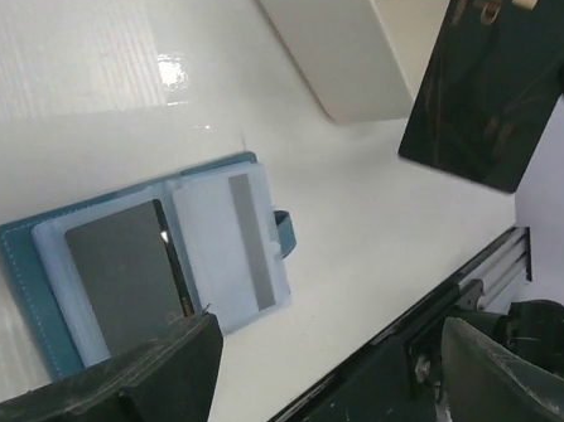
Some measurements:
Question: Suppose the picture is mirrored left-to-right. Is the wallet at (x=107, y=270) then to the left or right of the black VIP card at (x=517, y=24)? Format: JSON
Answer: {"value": "right"}

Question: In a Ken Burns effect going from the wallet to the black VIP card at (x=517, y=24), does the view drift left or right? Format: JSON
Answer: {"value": "right"}

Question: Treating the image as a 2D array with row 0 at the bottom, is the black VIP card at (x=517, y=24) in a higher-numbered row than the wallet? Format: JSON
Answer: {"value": "yes"}

